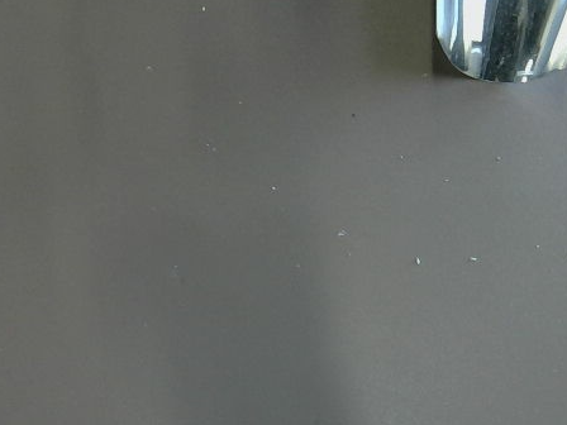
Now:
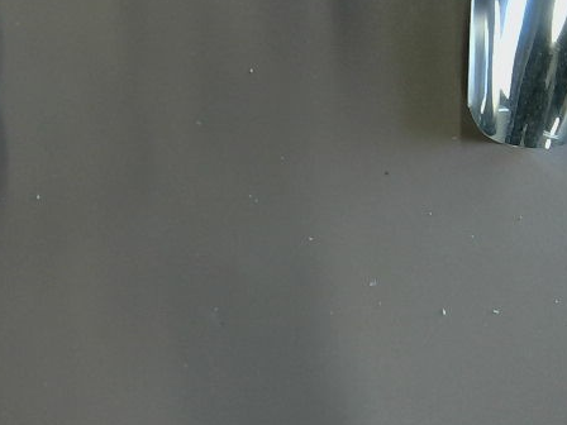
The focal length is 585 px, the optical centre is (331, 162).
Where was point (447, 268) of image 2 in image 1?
[421, 215]
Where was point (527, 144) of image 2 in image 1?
[503, 79]
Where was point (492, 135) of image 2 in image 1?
[466, 70]
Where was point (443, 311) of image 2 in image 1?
[418, 261]
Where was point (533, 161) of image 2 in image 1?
[511, 96]
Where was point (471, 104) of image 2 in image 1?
[441, 36]
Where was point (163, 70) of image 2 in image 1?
[109, 11]
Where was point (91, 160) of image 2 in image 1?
[37, 111]
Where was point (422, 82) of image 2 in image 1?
[389, 16]
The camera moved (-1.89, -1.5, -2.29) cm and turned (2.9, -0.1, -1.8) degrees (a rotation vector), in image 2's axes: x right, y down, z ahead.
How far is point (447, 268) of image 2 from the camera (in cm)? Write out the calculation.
In image 1: (421, 215)
Lens distortion: small
Without the rotation = (421, 215) rotated by (-2.9, 0.1, 1.8) degrees = (420, 248)
Shift in x = 420 - 447 = -27 px
Pixels from centre = 420 - 331 = 89 px
Depth = (focal length * move right - pixels from centre * move ahead) / shift = (585 * (-1.89) - 89 * (-2.29)) / (-27) = (-1105.65 - (-203.81)) / (-27) = -901.84 / (-27) = 33.4 cm
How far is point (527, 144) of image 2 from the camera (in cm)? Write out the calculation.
In image 1: (503, 79)
Lens distortion: small
Without the rotation = (503, 79) rotated by (-2.9, 0.1, 1.8) degrees = (505, 114)
Shift in y = 114 - 144 = -30 px
Pixels from centre = 114 - 162 = -48 px
Depth = (focal length * move down - pixels from centre * move ahead) / shift = (585 * (-1.5) - (-48) * (-2.29)) / (-30) = (-877.5 - 109.92) / (-30) = -987.42 / (-30) = 32.9 cm
